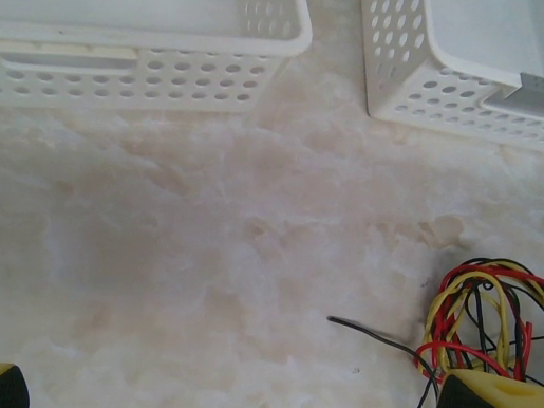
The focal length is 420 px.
Still short of the white basket located at (197, 44) after the jaws advance 350 mm straight ahead? (yes/no)
=> No
Is the white basket located at (197, 44) to the gripper's left or to its right?
=> left
